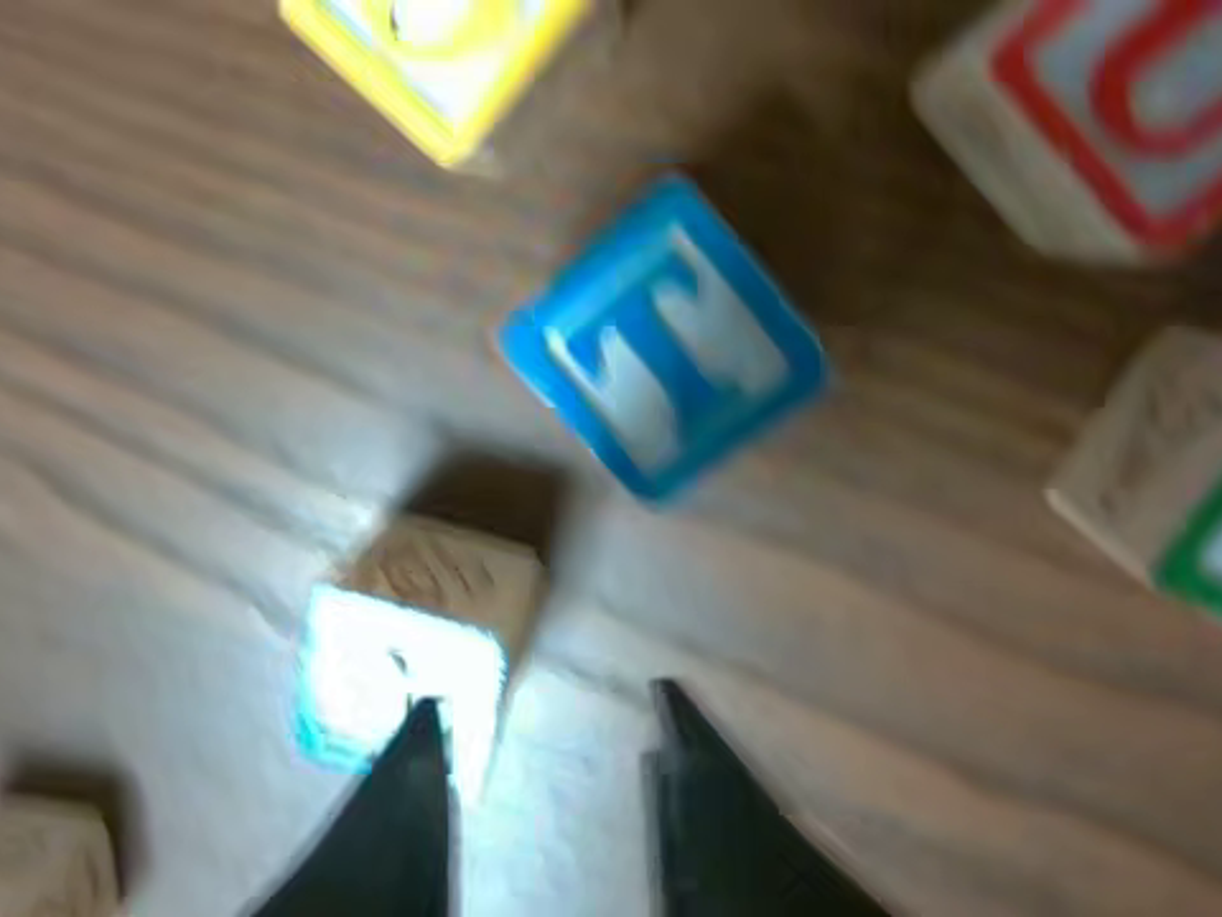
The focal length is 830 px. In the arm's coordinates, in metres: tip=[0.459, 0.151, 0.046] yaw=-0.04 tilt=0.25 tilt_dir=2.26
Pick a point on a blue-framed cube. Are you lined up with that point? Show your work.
Blue-framed cube: at (400, 668)
Going straight down, the gripper lands at: (577, 581)
Gap right in the picture ≈ -0.022 m
Gap up in the picture ≈ -0.002 m
Picture right, in the arm's axes = (cos(yaw), sin(yaw)) = (cos(-0.04), sin(-0.04)) = (0.999, -0.040)
Picture up, in the arm's axes = (-sin(yaw), cos(yaw)) = (0.040, 0.999)
Move = gap right · picture right + gap up · picture up = -0.022 · (0.999, -0.040) + (-0.002) · (0.040, 0.999) = (-0.022, -0.001) m
New position = tip + move = (0.459, 0.151) + (-0.022, -0.001) = (0.437, 0.150) m
Length of the move = √((-0.022)² + (-0.001)²) = 0.022 m
Lined up (within 0.02 m)? 0.022 ≥ 0.02, so no
